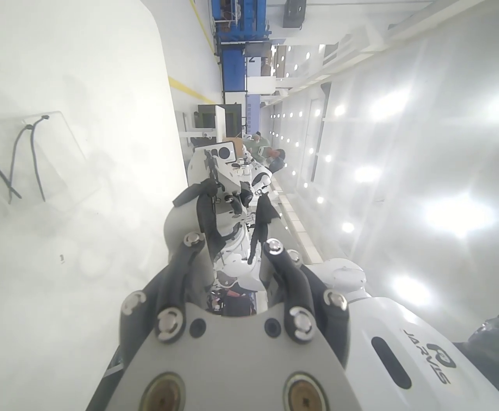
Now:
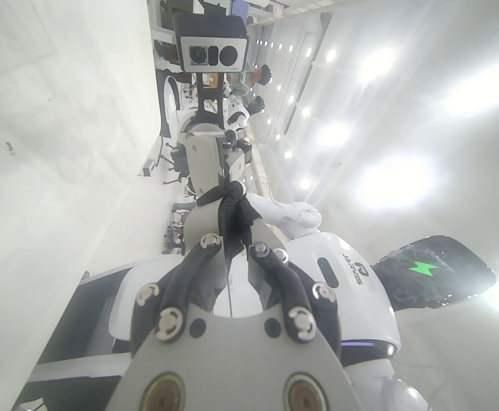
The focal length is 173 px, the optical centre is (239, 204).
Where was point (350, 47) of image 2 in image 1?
[356, 100]
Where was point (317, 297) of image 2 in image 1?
on the gripper
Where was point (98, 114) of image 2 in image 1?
[137, 211]
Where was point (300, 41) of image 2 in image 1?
[308, 107]
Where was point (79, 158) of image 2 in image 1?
[117, 251]
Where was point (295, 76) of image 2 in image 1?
[310, 132]
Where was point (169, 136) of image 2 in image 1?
hidden
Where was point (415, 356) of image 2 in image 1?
out of view
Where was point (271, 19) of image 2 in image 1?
[280, 99]
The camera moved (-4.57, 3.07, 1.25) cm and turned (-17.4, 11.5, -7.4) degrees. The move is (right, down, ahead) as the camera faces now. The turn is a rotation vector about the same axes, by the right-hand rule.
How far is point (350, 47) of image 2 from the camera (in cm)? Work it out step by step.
Match in image 1: (356, 100)
Lens distortion: small
With the camera's turn undone = (356, 100) rotated by (17.4, -11.5, 7.4) degrees = (348, 49)
Disparity in x = 348 - 350 = -2 px, too small to triangulate
Depth ~ 411.7 cm
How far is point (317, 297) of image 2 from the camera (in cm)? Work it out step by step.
Match in image 1: it moves with the camera, so can't triangulate
Depth ~ 7.0 cm
